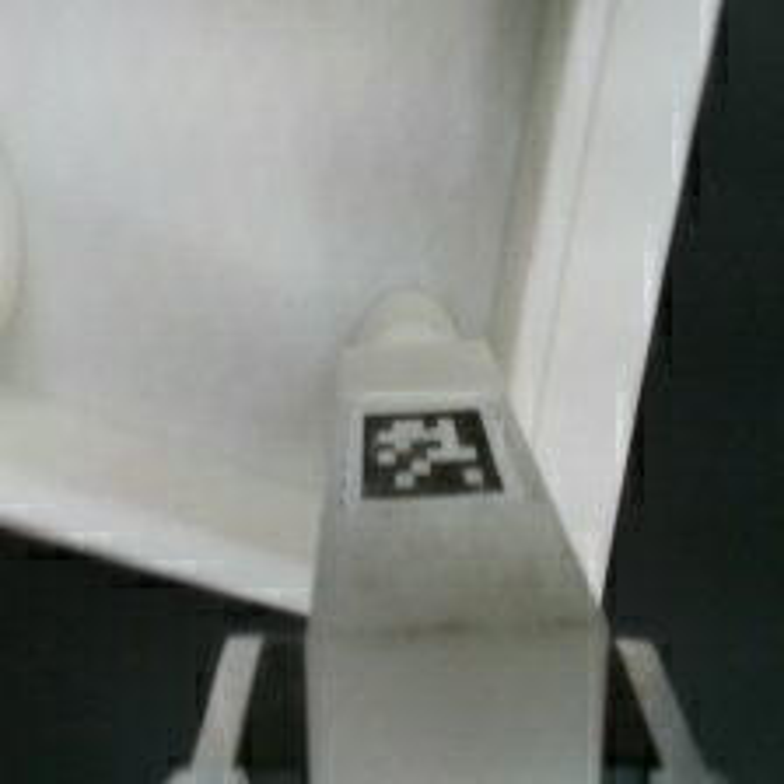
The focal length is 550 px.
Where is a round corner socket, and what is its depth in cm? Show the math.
Position in the image: (411, 316)
Endpoints: (365, 318), (446, 318)
Apparent span = 446 - 365 = 81 px
True span ≈ 2.1 cm
Depth = focal length * true span / apparent span = 550 * 2.1 / 81 = 14.3 cm
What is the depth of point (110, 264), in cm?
13.9
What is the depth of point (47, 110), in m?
0.13
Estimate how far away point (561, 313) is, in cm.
11.9
